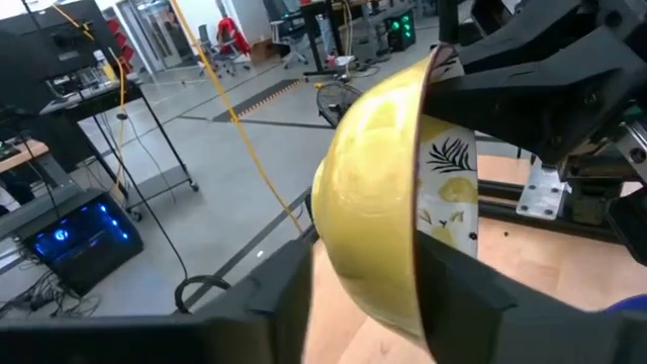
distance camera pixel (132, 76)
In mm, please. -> 2222 mm
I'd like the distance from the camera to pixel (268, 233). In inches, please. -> 80.0 in
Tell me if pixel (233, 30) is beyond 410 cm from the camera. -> yes
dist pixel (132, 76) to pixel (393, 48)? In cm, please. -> 339.0 cm
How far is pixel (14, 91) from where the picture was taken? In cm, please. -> 206.7 cm
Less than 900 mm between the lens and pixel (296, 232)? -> no
